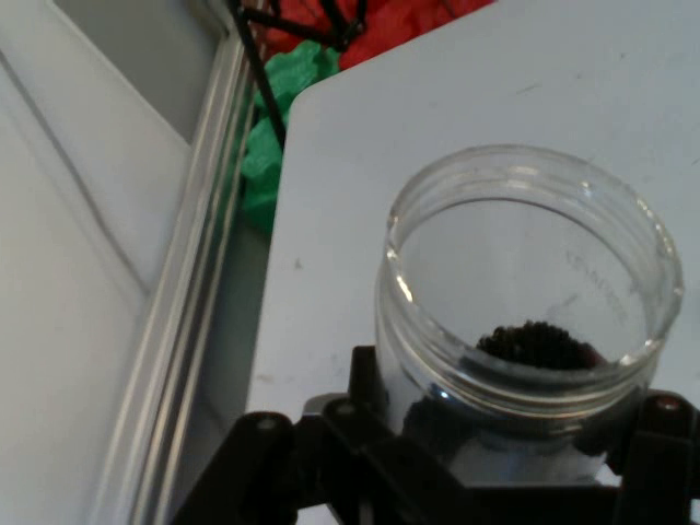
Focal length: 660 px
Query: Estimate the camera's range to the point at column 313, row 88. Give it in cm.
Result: 86.0 cm
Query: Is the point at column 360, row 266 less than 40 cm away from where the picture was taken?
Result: no
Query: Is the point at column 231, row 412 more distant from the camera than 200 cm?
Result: no
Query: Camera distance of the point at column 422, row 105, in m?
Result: 0.727 m
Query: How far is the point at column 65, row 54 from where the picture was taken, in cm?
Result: 79.6 cm
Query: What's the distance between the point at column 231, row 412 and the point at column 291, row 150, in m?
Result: 0.358 m
